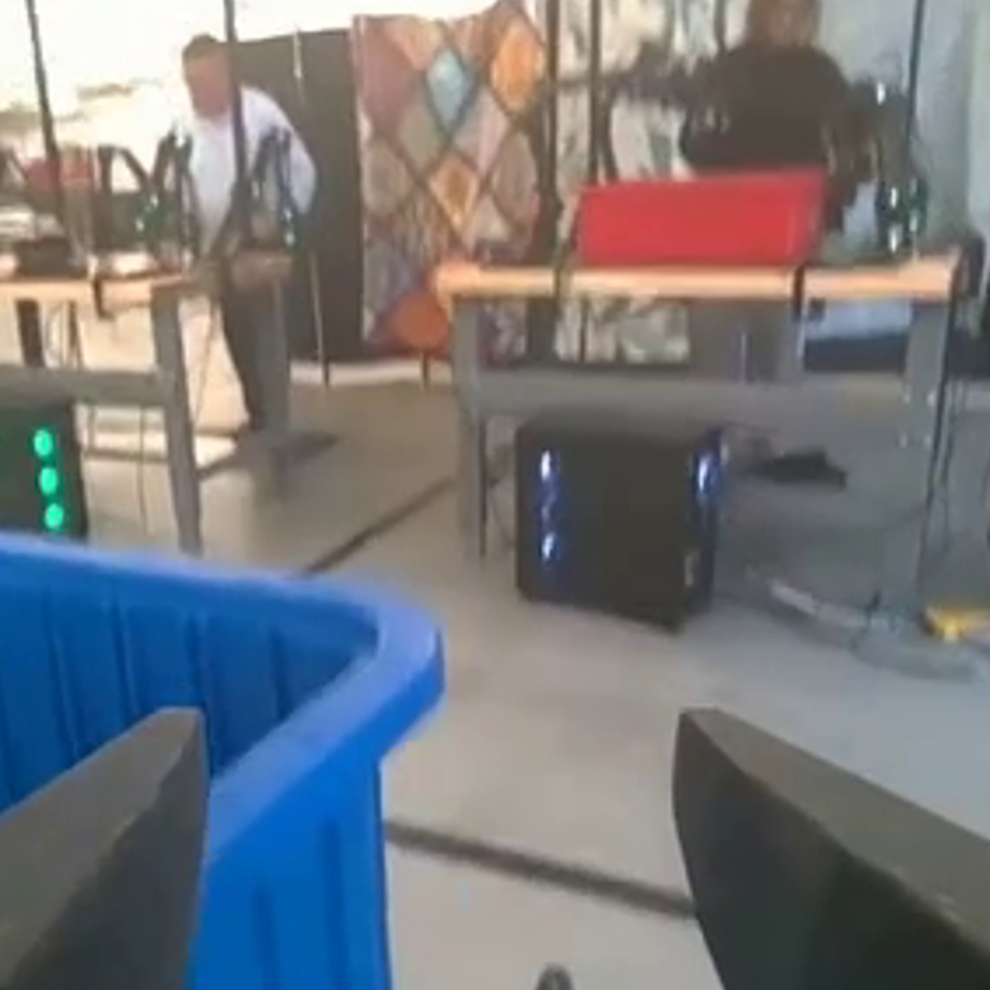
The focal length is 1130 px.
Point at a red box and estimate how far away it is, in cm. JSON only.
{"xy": [743, 218], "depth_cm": 262.6}
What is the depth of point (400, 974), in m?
1.710
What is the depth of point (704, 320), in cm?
287.2
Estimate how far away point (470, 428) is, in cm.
318.7
